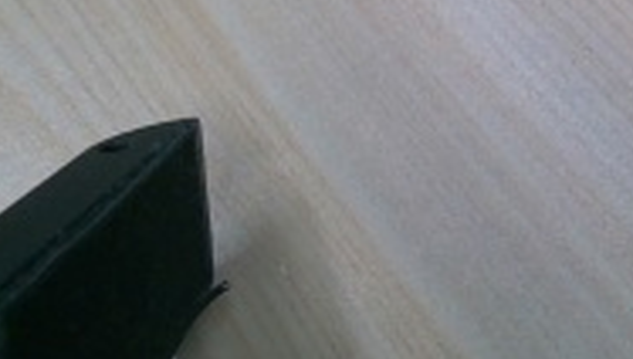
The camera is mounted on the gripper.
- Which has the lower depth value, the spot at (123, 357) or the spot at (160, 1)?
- the spot at (123, 357)
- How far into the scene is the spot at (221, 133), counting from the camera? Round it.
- roughly 0.11m
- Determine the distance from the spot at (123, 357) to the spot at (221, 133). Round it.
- roughly 0.05m
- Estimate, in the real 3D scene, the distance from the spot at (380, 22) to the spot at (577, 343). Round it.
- roughly 0.06m
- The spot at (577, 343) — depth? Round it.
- roughly 0.09m
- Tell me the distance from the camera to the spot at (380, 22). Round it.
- roughly 0.11m
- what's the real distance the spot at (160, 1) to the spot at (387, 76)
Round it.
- roughly 0.04m
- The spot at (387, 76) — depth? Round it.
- roughly 0.11m
